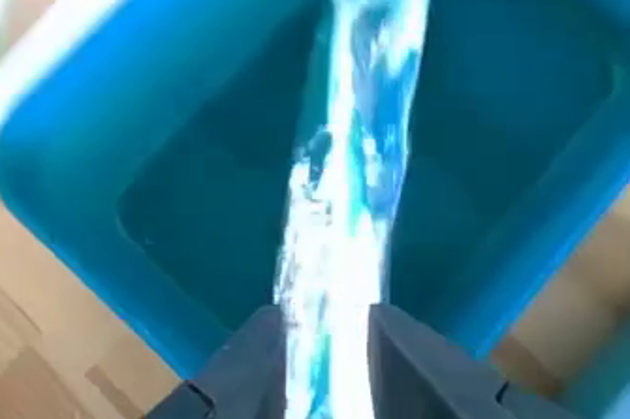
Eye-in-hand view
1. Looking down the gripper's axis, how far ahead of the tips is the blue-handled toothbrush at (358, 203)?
Roughly 4.7 cm ahead of the tips.
